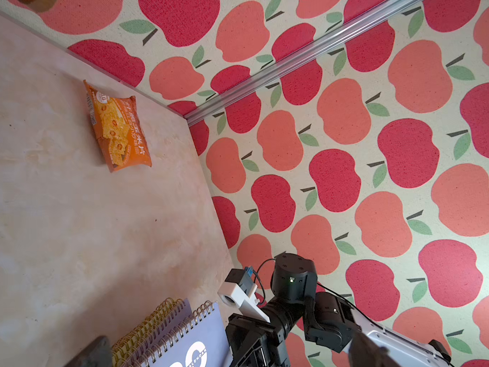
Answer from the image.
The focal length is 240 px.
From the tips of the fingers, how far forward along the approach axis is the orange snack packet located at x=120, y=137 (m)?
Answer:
0.345
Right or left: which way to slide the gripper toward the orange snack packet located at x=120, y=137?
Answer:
left
